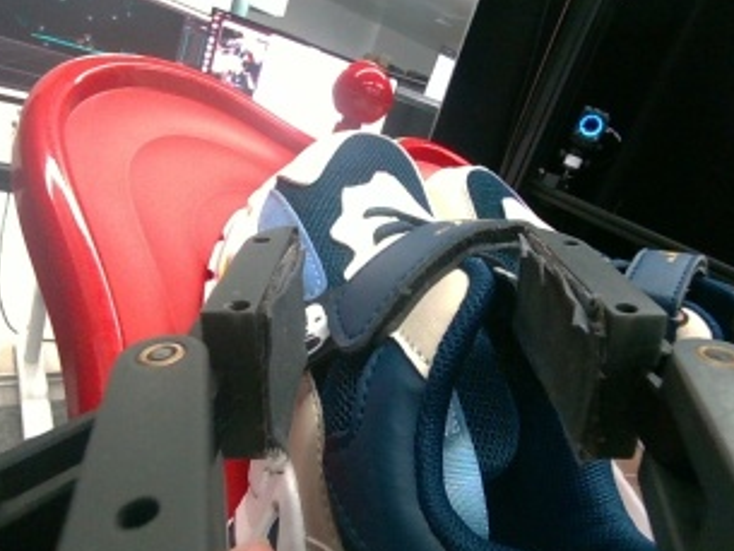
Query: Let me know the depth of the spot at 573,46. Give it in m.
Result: Roughly 1.276m
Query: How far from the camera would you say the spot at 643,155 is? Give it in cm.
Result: Roughly 132.4cm
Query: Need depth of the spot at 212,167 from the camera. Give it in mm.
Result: Roughly 229mm
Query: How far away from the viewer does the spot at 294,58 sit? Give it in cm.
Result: Roughly 166.9cm
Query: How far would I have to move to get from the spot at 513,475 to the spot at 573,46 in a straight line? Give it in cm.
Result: Roughly 138.2cm
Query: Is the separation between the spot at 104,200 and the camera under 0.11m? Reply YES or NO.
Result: NO
